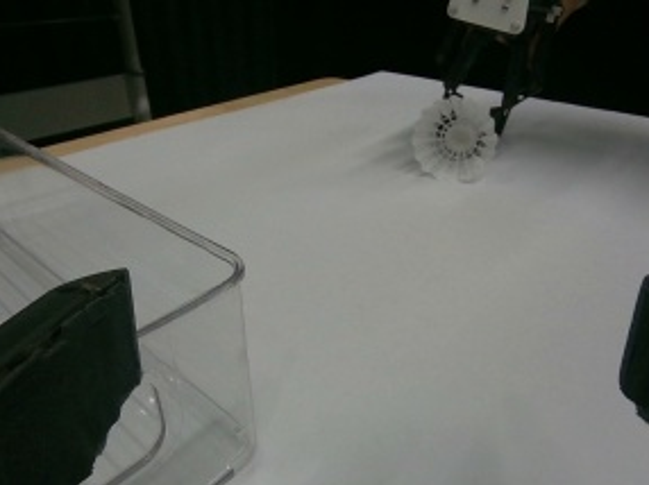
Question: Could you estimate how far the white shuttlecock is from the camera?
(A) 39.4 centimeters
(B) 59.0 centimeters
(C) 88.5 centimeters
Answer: A

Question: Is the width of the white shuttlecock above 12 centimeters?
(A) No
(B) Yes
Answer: A

